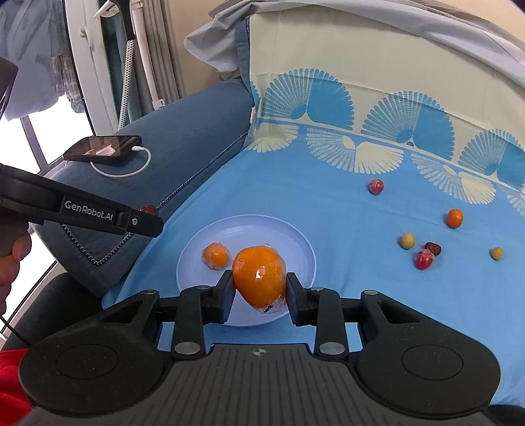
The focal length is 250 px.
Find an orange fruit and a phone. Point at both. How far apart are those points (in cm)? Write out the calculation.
Orange fruit: pixel (258, 268), depth ~ 12.6 cm
Phone: pixel (92, 148), depth ~ 34.2 cm
Gap across the image ~ 33.0 cm
Depth gap = 34.2 - 12.6 = 21.6 cm
Straight-line distance = sqrt(gap across the image**2 + depth gap**2) = sqrt(33.0**2 + 21.6**2) = 39.4 cm
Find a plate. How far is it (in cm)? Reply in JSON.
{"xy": [239, 232], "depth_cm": 39.9}
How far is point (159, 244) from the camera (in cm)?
37.9
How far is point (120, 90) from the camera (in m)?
0.747
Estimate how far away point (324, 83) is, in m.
0.562
